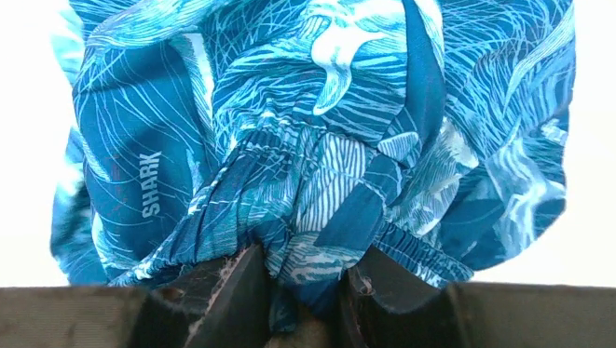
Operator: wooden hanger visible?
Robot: No
